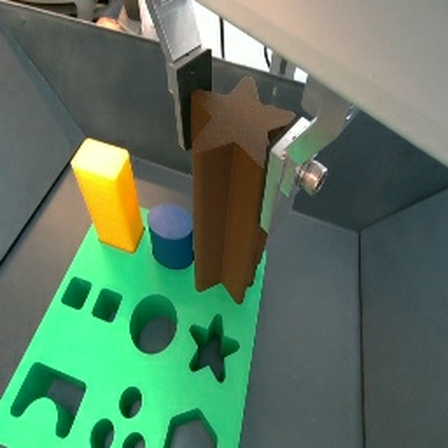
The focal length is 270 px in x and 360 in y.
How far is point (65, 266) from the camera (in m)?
0.381
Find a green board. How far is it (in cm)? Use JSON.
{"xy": [93, 347], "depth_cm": 28.8}
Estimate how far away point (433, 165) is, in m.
0.356
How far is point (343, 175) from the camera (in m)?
0.403
